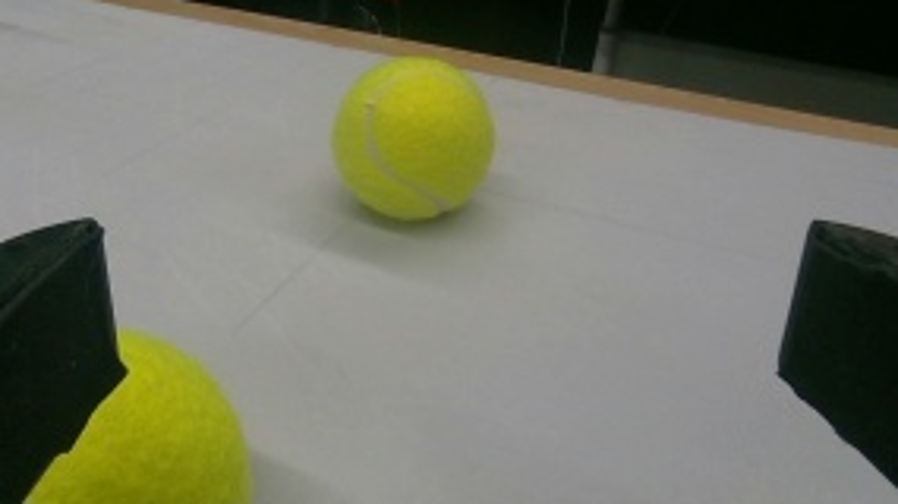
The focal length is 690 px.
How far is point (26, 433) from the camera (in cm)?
7.0
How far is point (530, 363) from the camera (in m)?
0.220
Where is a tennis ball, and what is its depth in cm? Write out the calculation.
Location: (411, 137)
Edges: (332, 138), (493, 138)
Apparent size = 493 - 332 = 161 px
Actual size ≈ 6.3 cm
Distance from the camera = focal length · actual size / apparent size = 690 · 6.3 / 161 = 27.0 cm
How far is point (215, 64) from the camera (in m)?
0.447
